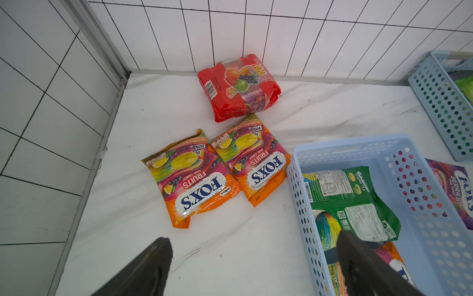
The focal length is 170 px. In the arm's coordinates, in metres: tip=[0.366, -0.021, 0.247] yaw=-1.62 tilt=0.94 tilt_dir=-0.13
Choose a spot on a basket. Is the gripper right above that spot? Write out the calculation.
Basket: at (434, 244)
Spot straight below the gripper: (229, 239)
Offset right in the picture ≈ 0.365 m
Offset up in the picture ≈ -0.007 m
Picture right, in the arm's axes = (cos(yaw), sin(yaw)) = (cos(-1.62), sin(-1.62)) = (-0.049, -0.999)
Picture up, in the arm's axes = (-sin(yaw), cos(yaw)) = (0.999, -0.049)
Move = offset right × picture right + offset up × picture up = 0.365 × (-0.049, -0.999) + (-0.007) × (0.999, -0.049) = (-0.025, -0.364) m
Goal = tip + move = (0.366, -0.021) + (-0.025, -0.364) = (0.341, -0.385) m
Length of the move = √((-0.025)² + (-0.364)²) = 0.365 m
Lined up (within 0.02 m)? 0.365 ≥ 0.02, so no
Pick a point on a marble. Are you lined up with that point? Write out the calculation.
Marble: at (239, 252)
Spot straight below the gripper: (229, 239)
Offset right in the picture ≈ 0.017 m
Offset up in the picture ≈ -0.018 m
Picture right, in the arm's axes = (cos(yaw), sin(yaw)) = (cos(-1.62), sin(-1.62)) = (-0.049, -0.999)
Picture up, in the arm's axes = (-sin(yaw), cos(yaw)) = (0.999, -0.049)
Move = offset right × picture right + offset up × picture up = 0.017 × (-0.049, -0.999) + (-0.018) × (0.999, -0.049) = (-0.019, -0.016) m
Goal = tip + move = (0.366, -0.021) + (-0.019, -0.016) = (0.347, -0.037) m
Length of the move = √((-0.019)² + (-0.016)²) = 0.025 m
Lined up (within 0.02 m)? 0.025 ≥ 0.02, so no
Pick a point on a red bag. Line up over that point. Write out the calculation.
Red bag: at (240, 86)
Spot straight below the gripper: (229, 239)
Offset right in the picture ≈ 0.012 m
Offset up in the picture ≈ 0.286 m
Picture right, in the arm's axes = (cos(yaw), sin(yaw)) = (cos(-1.62), sin(-1.62)) = (-0.049, -0.999)
Picture up, in the arm's axes = (-sin(yaw), cos(yaw)) = (0.999, -0.049)
Move = offset right × picture right + offset up × picture up = 0.012 × (-0.049, -0.999) + 0.286 × (0.999, -0.049) = (0.285, -0.026) m
Goal = tip + move = (0.366, -0.021) + (0.285, -0.026) = (0.651, -0.047) m
Length of the move = √(0.285² + (-0.026)²) = 0.286 m
Lined up before the move (within 0.02 m)? 0.286 ≥ 0.02, so no
